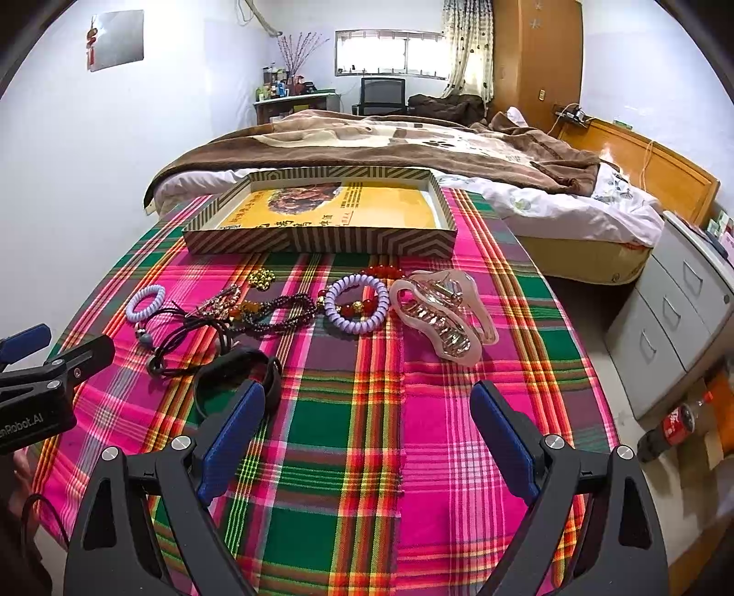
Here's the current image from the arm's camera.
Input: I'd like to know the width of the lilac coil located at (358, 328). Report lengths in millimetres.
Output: 51 millimetres
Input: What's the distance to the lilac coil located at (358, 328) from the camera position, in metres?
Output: 0.215 metres
